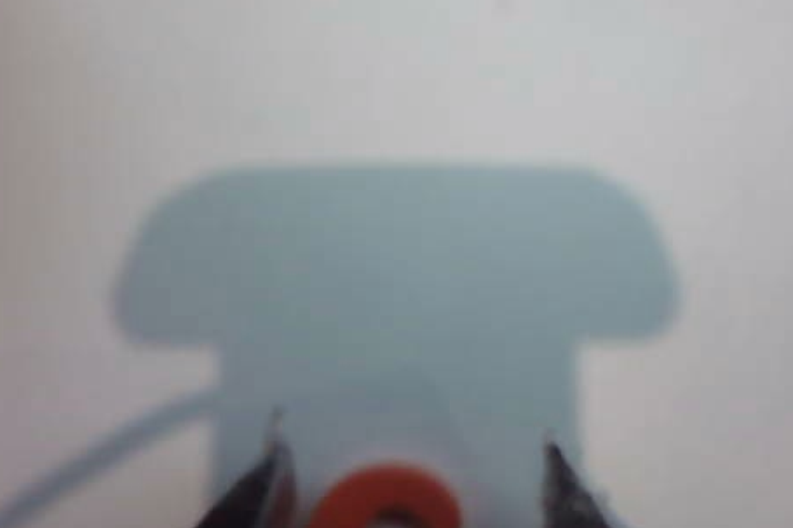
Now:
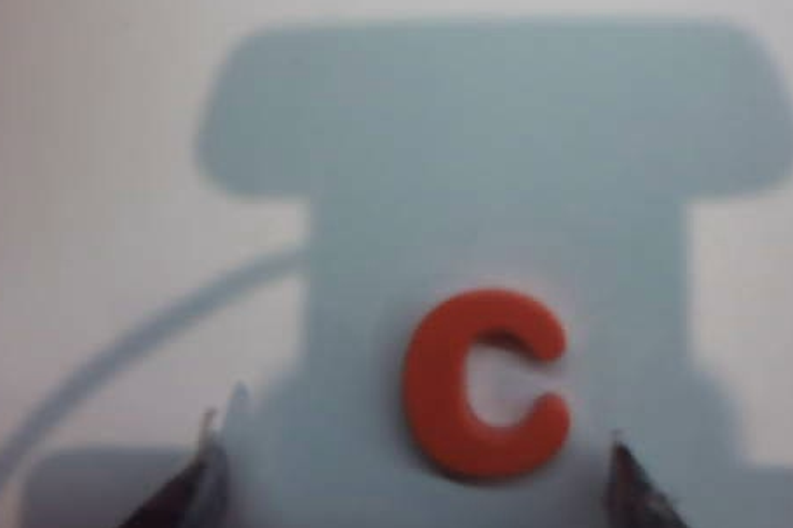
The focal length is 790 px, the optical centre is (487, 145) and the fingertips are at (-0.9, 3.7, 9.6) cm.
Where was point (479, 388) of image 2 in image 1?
out of view
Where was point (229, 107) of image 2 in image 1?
[147, 258]
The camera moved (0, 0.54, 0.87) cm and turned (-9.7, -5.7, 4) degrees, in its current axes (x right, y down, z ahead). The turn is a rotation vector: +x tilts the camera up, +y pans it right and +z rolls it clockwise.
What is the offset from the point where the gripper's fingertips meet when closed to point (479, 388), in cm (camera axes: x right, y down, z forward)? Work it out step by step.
Match in image 1: out of view, so can't triangulate
Depth by eye ≈ 11.1 cm
Right of the camera = (x - centre x) × depth / focal length = (479 - 487) × 11.1 / 790 = -0.1 cm
Down from the camera = (y - centre y) × depth / focal length = (388 - 145) × 11.1 / 790 = 3.4 cm
Offset = (right, down, depth) - fingertips = (-0.1, 3.4, 11.1) - (-0.9, 3.7, 9.6) = (0.8, -0.3, 1.5) cm
If I closed now, would that point be between the fingertips? maybe
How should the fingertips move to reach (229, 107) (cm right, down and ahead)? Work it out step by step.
Match in image 1: (147, 258)
Lens distortion: small
With the camera's turn undone = (147, 258) rotated by (9.7, 5.7, -4) degrees = (244, 141)
Disparity in y = 141 - 107 = 34 px
Pixels from centre = 141 - 145 = -4 px
Depth = (focal length × move down - pixels from centre × move ahead) / disparity = (790 × 0.54 - (-4) × 0.87) / 34 = (426.6 - (-3.48)) / 34 = 430.08 / 34 = 12.6 cm
Right of the camera = (x - centre x) × depth / focal length = (229 - 487) × 12.6 / 790 = -4.1 cm
Down from the camera = (y - centre y) × depth / focal length = (107 - 145) × 12.6 / 790 = -0.6 cm
Offset = (right, down, depth) - fingertips = (-4.1, -0.6, 12.6) - (-0.9, 3.7, 9.6) = (-3.2, -4.3, 3.0) cm
If I closed now, would that point be between the fingertips? no
